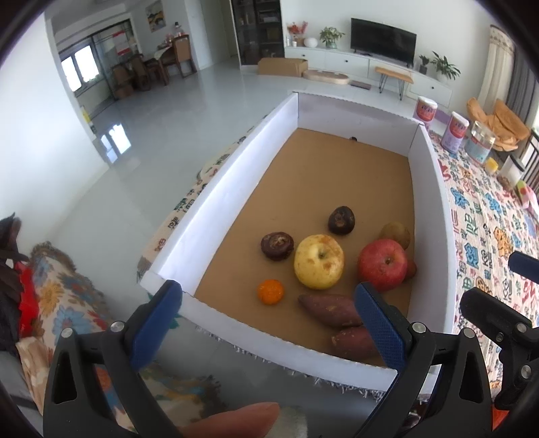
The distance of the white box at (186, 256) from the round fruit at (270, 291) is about 4.2 inches.
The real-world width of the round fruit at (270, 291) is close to 1.3 inches.
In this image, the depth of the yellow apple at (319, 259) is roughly 9.1 inches.
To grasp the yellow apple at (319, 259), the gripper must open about 2.3 inches.
